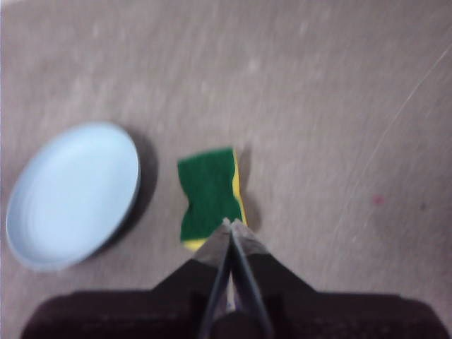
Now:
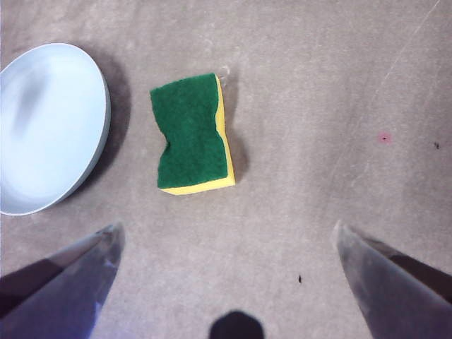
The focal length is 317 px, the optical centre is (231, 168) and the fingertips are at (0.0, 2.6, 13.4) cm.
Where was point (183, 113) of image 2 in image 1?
[204, 180]
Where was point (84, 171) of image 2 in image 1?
[112, 228]
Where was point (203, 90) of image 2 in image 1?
[222, 161]
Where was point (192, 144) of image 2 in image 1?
[212, 206]
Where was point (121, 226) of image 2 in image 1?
[142, 277]
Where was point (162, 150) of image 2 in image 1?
[185, 210]
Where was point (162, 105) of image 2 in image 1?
[186, 174]
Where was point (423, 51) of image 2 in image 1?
[403, 132]
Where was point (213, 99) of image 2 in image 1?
[230, 169]
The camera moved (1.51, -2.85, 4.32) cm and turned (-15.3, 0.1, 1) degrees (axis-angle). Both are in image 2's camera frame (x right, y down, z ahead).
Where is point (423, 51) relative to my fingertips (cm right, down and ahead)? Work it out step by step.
Match in image 1: (403, 132)
Lens distortion: small
With the camera's turn undone = (403, 132) rotated by (15.3, -0.1, -1) degrees = (413, 38)
Shift in y = 38 − 51 = -13 px
Pixels from centre = 38 − 168 = -130 px
Depth = (focal length × move down − pixels from centre × move ahead) / shift = (317 × (-2.85) − (-130) × 4.32) / (-13) = (-903.45 − (-561.6)) / (-13) = -341.85 / (-13) = 26.3 cm
Right of the camera ≈ 15.8 cm
Down from the camera ≈ -9.6 cm
Offset = (right, down, depth) − fingertips = (15.8, -9.6, 26.3) − (0.0, 2.6, 13.4) = (15.8, -12.2, 12.9) cm
If I closed now, would that point be between the fingertips? no
